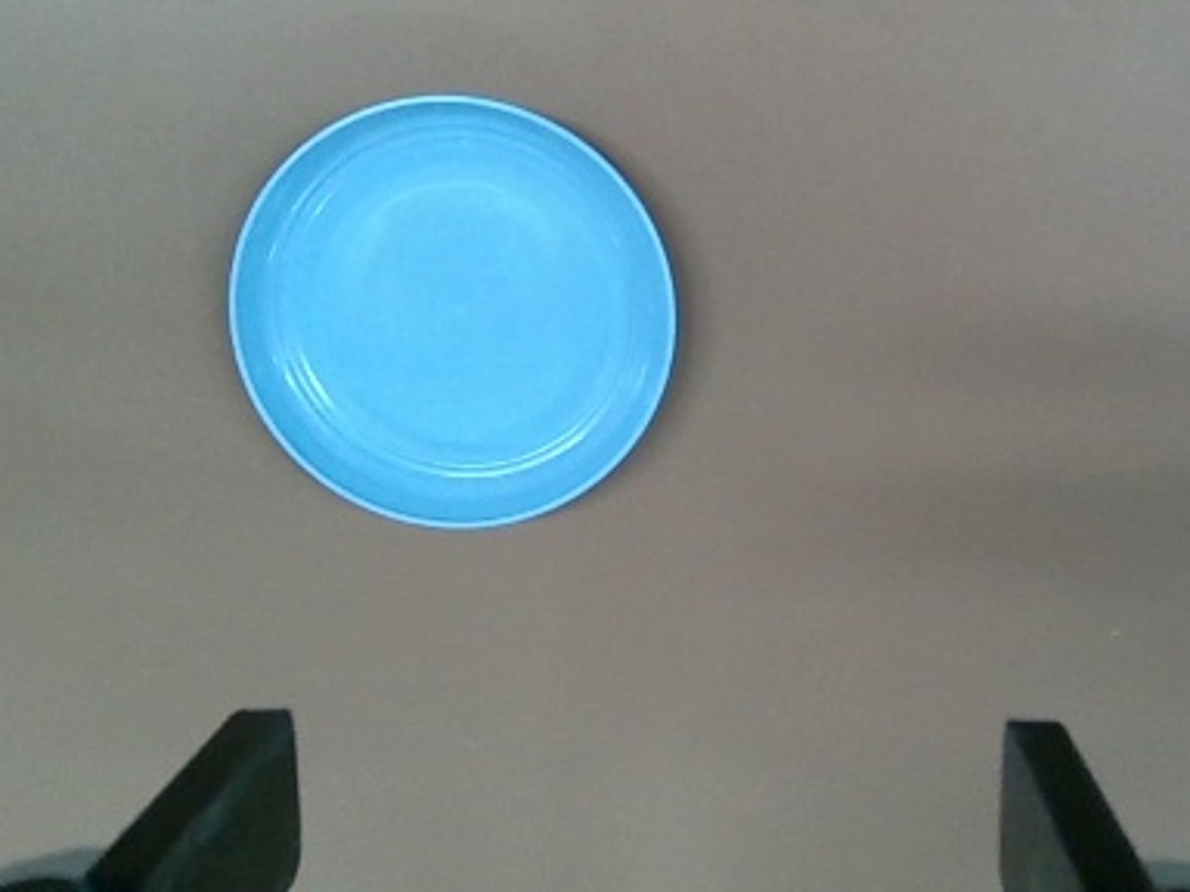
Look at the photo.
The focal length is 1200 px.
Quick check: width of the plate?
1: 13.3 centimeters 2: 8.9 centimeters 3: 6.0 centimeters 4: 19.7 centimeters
4
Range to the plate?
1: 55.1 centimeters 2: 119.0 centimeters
1
